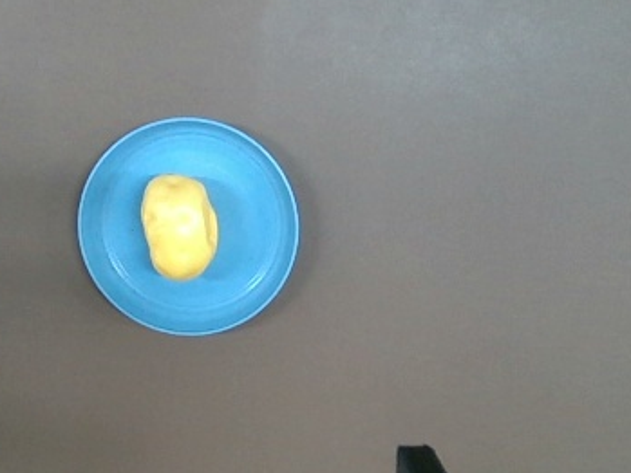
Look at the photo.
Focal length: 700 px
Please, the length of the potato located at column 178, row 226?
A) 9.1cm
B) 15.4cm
A

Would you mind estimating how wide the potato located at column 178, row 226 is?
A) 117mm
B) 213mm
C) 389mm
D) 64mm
D

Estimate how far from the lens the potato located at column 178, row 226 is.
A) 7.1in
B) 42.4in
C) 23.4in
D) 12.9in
C

